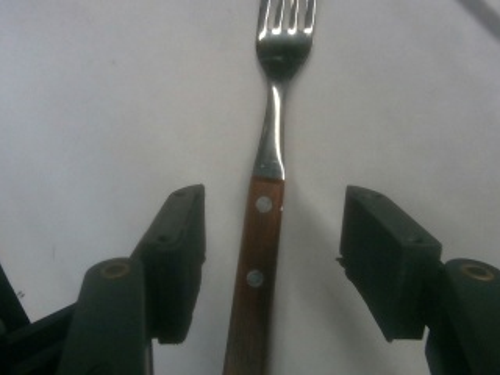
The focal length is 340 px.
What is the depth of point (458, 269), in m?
0.07
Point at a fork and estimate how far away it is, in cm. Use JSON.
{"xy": [283, 41], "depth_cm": 14.2}
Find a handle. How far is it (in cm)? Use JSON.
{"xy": [258, 253], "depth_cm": 12.7}
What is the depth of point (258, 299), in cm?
12.5
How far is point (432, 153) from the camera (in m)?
0.13
